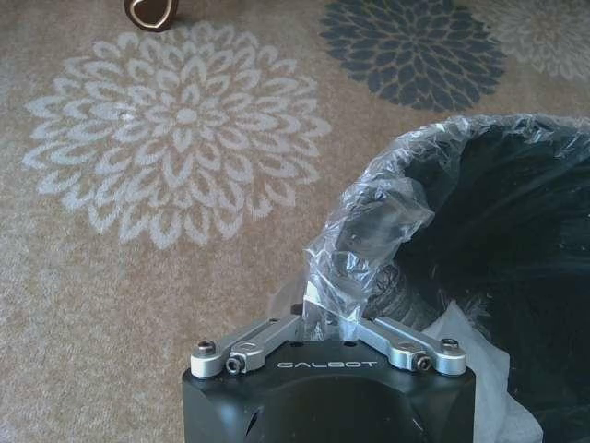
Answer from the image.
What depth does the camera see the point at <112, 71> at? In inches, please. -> 23.2 inches
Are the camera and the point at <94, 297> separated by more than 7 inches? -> yes
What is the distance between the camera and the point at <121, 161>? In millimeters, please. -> 521 millimeters
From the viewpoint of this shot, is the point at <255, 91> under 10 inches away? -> no
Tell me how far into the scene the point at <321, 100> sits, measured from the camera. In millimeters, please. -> 623 millimeters
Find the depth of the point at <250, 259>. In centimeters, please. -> 48.4 centimeters
